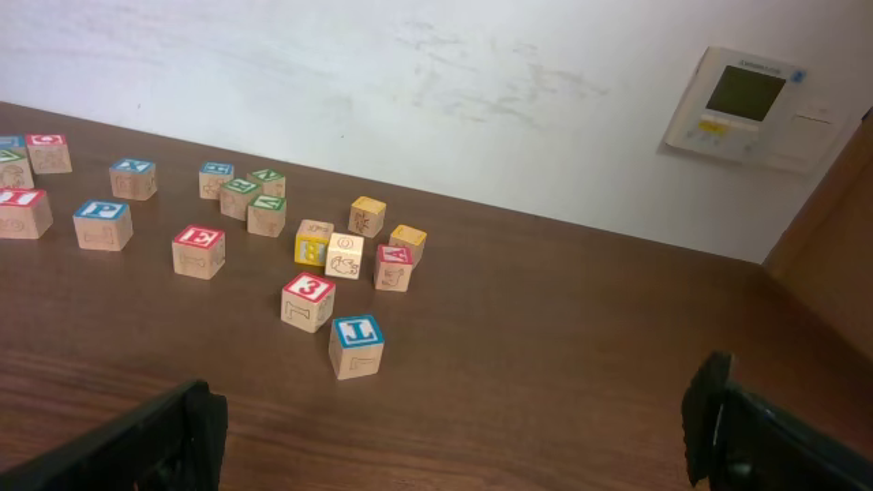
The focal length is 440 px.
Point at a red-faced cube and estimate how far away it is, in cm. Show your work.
Position in the image: (198, 244)
Edge pixels: (198, 225), (198, 277)
Apparent size = 277 - 225 = 52 px
Actual size ≈ 4.3 cm
Distance from the camera = focal length * actual size / apparent size = 440 * 4.3 / 52 = 36.4 cm
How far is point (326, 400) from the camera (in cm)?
29.2
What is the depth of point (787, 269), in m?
0.642
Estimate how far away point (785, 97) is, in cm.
55.3
